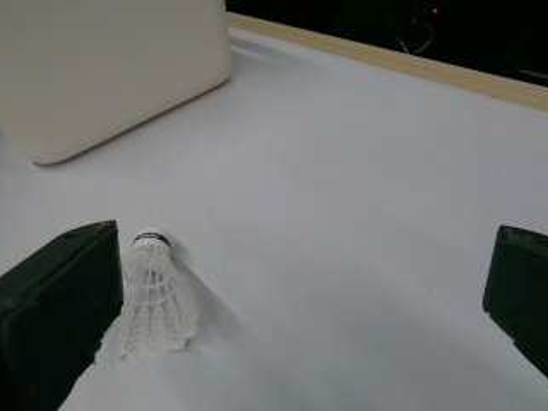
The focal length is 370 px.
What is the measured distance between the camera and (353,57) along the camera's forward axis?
1.500ft

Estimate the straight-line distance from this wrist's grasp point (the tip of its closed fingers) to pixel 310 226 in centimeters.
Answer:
15.1

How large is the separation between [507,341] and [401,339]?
2.08 inches

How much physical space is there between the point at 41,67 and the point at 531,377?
0.374 m

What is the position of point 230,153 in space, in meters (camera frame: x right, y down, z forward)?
(-0.039, -0.047, 0.335)

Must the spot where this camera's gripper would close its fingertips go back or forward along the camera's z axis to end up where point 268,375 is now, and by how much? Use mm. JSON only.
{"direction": "forward", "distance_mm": 77}

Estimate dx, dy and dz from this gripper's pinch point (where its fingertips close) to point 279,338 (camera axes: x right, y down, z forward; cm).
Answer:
(-0.3, 6.6, 9.2)

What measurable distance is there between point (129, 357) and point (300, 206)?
150 mm

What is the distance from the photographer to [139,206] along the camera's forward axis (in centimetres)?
29.4

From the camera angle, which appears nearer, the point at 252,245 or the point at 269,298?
the point at 269,298

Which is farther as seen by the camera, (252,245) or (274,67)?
(274,67)

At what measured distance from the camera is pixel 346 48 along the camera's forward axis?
1.571 feet

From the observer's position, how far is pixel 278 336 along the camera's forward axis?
0.674ft

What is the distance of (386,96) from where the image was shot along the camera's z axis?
1.255 ft

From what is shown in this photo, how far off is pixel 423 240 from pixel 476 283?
1.58 inches

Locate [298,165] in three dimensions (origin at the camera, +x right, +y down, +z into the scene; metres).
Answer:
(0.021, -0.034, 0.314)

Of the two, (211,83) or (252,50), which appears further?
(252,50)

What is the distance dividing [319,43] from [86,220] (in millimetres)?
376

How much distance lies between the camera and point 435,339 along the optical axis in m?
0.197

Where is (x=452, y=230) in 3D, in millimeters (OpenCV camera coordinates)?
(119, 16, 249)

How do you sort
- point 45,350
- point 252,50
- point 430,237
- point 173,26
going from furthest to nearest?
point 252,50
point 173,26
point 430,237
point 45,350

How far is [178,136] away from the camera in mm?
364

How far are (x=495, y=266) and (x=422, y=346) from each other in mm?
130

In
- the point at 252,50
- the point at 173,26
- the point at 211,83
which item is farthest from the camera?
the point at 252,50

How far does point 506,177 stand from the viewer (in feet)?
0.923

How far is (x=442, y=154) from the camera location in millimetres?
307

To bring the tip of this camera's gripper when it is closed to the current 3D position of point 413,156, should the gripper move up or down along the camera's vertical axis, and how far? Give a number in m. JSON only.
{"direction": "up", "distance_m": 0.047}
